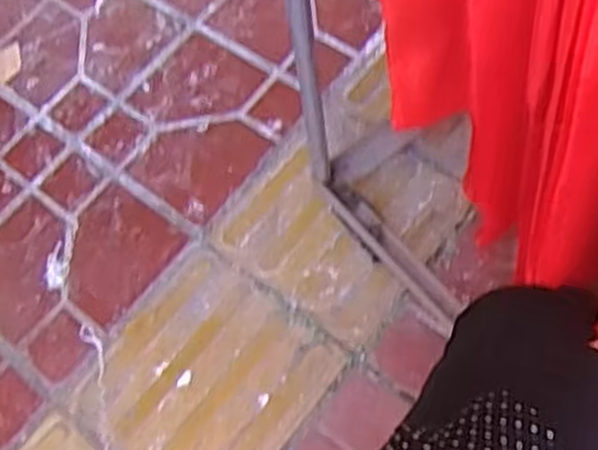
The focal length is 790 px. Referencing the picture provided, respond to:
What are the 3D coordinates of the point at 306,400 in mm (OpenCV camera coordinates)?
(11, 239, 1116)

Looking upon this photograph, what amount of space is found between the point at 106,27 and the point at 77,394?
72.6 cm

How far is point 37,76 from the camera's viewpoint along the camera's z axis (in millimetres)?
1526

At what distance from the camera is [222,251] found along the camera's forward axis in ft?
4.11

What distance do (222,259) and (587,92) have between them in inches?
30.36

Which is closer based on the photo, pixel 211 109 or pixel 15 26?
pixel 211 109

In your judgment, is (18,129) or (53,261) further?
(18,129)

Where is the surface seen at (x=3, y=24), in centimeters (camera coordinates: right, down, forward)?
(-60.5, -41.3, 160.9)

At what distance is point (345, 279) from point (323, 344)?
0.10 metres

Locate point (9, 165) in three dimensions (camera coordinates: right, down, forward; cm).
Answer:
(-51.8, -10.9, 142.6)

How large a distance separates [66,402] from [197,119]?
1.687 ft

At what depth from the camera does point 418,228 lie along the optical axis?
1.20 metres

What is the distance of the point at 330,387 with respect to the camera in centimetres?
112.0

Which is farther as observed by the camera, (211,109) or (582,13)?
(211,109)

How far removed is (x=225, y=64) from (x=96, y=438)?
0.68 meters

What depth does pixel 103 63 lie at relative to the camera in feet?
4.89

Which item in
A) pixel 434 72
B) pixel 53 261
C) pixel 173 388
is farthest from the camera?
pixel 53 261

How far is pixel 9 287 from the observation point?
1.28 meters

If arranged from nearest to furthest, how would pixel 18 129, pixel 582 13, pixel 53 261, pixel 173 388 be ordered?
pixel 582 13 → pixel 173 388 → pixel 53 261 → pixel 18 129

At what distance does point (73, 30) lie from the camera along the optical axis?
1.55 metres

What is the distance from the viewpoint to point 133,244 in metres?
1.29

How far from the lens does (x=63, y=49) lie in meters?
1.53

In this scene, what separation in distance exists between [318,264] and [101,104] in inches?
21.41
